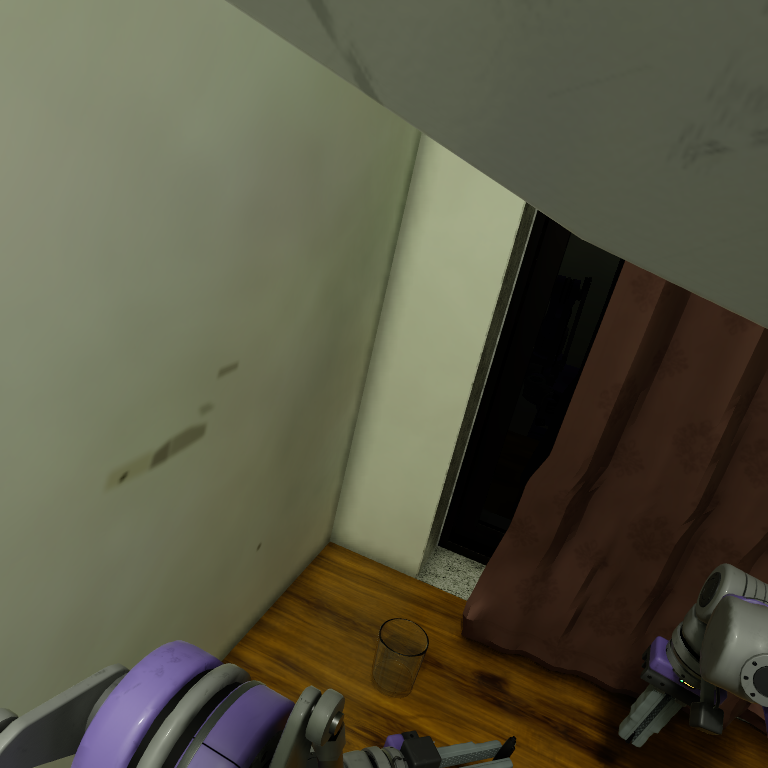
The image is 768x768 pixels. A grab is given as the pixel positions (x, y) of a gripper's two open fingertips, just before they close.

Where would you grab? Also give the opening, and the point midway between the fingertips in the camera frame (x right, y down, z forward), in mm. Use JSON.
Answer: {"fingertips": [[368, 653], [423, 674]], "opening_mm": 90, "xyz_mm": [18, 432, 973]}

